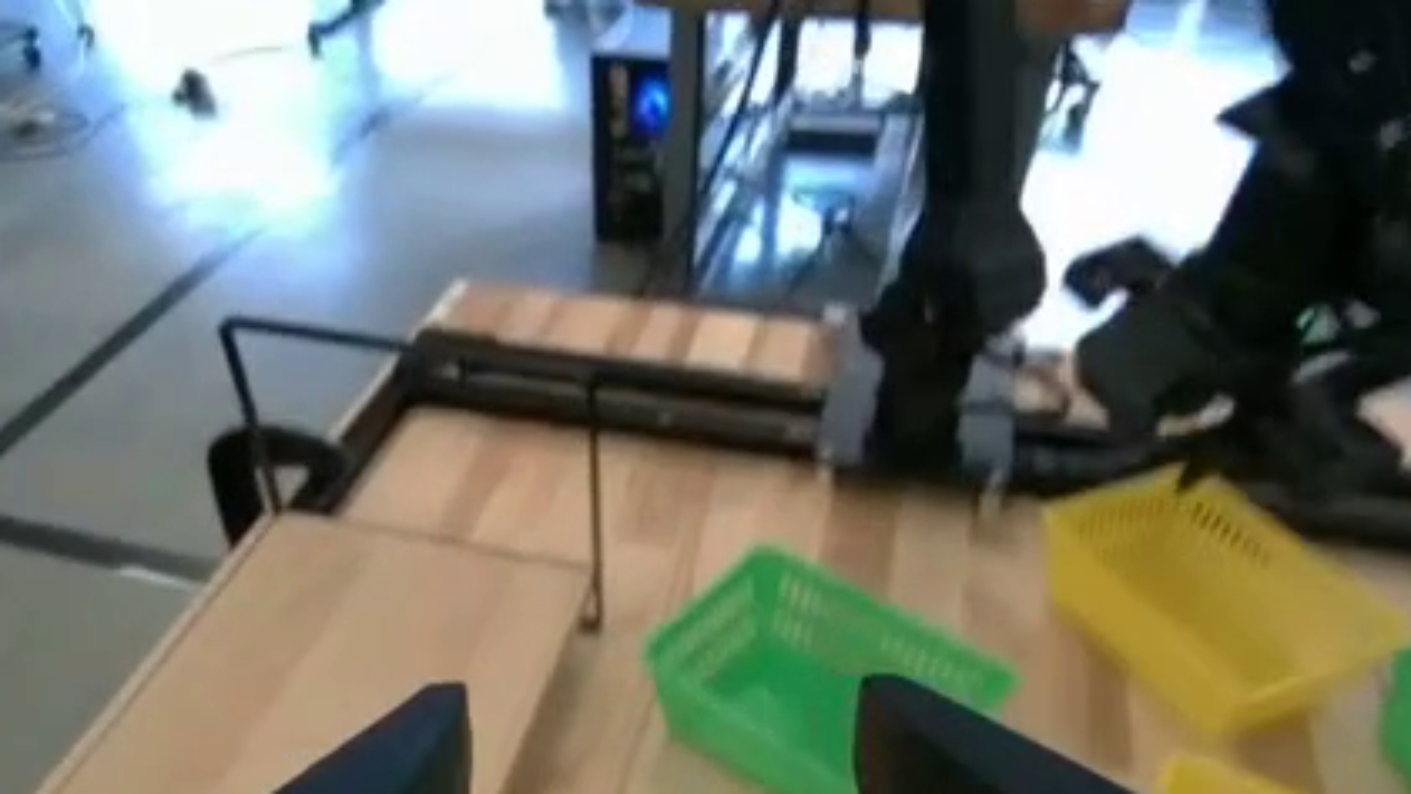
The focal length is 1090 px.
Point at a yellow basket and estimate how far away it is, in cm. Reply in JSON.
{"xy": [1238, 624], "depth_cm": 61.7}
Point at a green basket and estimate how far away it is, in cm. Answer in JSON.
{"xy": [769, 648], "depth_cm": 61.5}
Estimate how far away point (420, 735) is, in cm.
9.0
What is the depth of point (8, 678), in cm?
179.8
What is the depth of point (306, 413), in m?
2.379
